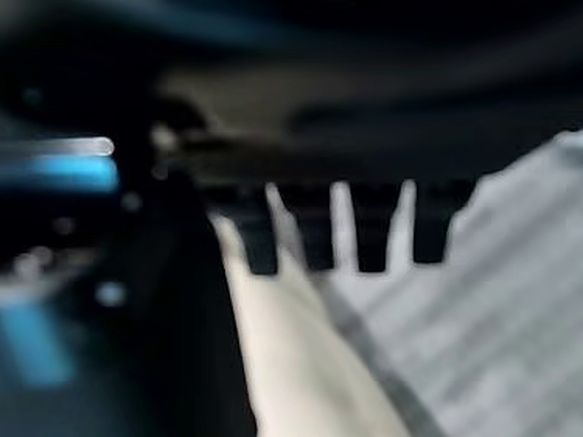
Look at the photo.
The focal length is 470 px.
Compute the depth of the spot at pixel (61, 234) in camera coordinates. Roughly is fine.
It's roughly 5 cm from the lens.
Please determine how far apart the spot at pixel (61, 234) and the spot at pixel (383, 140) are. Roughly is fine.
Just about 4 cm.
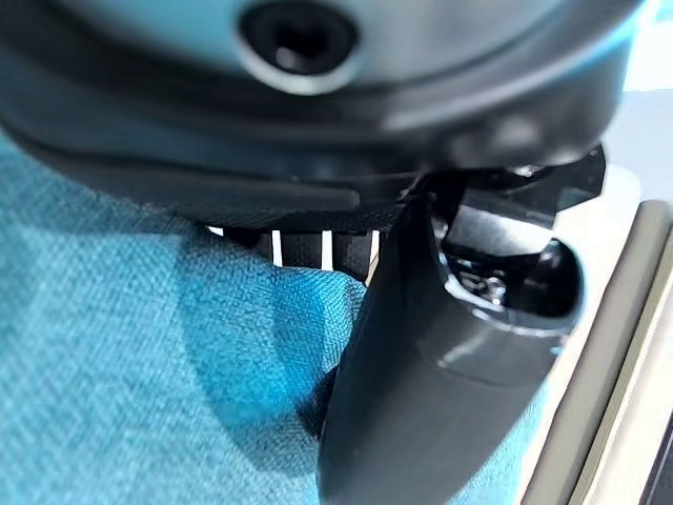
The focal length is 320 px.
Compute the depth of the spot at pixel (165, 285) in camera coordinates. Roughly is fine.
It's roughly 7 cm from the lens.
Please determine how far apart the spot at pixel (223, 463) and the spot at pixel (48, 123) are. Roughly is fine.
Just about 7 cm.
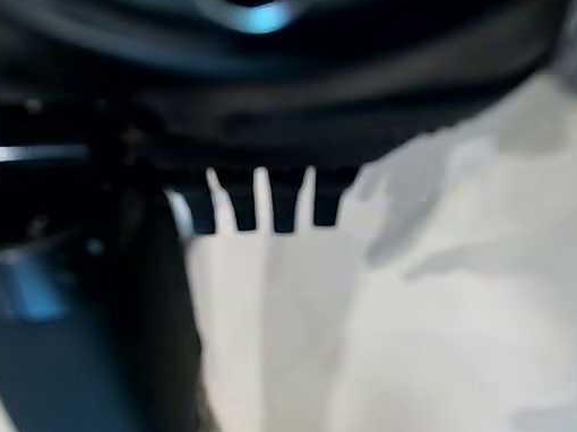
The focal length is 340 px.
Compute the depth of the spot at pixel (310, 118) in camera coordinates. Roughly is fine.
It's roughly 6 cm from the lens.
Please determine how far apart the spot at pixel (280, 174) and the spot at pixel (265, 35) are. Roughly is fine.
Just about 6 cm.
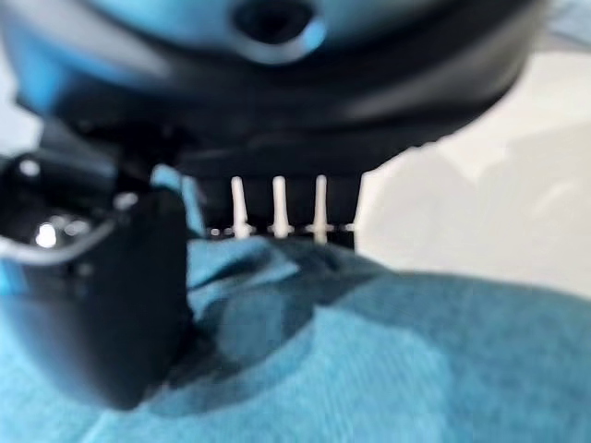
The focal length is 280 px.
Compute the depth of the spot at pixel (364, 93) in camera coordinates. Roughly is fine.
It's roughly 5 cm from the lens.
Please determine how far apart the spot at pixel (283, 168) and the spot at pixel (161, 56) are. Roughly is fine.
Just about 4 cm.
